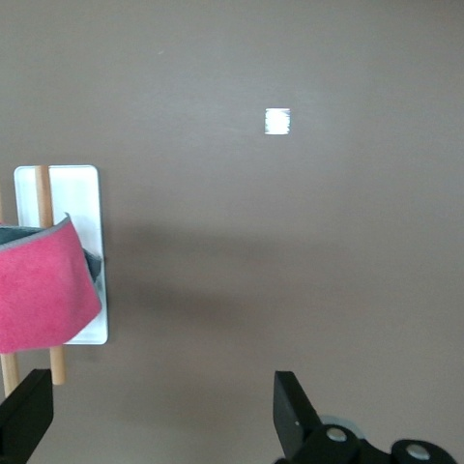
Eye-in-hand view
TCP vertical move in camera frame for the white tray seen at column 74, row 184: Up.
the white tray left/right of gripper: Left.
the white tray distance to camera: 468 mm.
